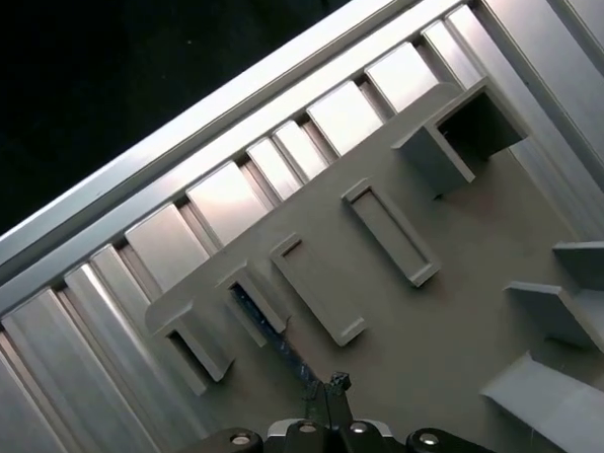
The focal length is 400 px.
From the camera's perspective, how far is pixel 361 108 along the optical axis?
0.220 m

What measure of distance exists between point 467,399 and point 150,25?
3.763 ft

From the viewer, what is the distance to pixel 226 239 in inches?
8.40

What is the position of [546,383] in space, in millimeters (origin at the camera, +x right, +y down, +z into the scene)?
(113, 73, 184)

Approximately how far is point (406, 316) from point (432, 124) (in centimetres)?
9.7

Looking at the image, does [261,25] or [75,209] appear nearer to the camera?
[75,209]

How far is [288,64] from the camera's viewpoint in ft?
0.723

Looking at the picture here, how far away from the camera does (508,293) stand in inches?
8.31

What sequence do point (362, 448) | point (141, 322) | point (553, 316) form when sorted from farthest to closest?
point (141, 322) > point (553, 316) > point (362, 448)

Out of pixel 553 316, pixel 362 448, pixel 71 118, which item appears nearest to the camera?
pixel 362 448

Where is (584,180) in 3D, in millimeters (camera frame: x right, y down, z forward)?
(157, -25, 222)

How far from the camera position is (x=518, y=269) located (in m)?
0.212

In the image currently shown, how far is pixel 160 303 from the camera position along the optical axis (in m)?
0.205

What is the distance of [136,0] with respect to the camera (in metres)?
1.050

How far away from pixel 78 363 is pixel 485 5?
298mm

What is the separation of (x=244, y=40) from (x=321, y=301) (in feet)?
3.315

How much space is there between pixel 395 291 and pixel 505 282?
5.9cm

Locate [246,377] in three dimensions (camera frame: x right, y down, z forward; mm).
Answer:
(-28, 78, 204)

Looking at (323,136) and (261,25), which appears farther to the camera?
(261,25)

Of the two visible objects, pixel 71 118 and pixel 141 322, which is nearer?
pixel 141 322

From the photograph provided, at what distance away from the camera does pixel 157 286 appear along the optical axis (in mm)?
213

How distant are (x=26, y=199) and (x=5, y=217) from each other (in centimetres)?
6.9

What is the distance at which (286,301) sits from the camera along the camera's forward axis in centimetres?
20.7
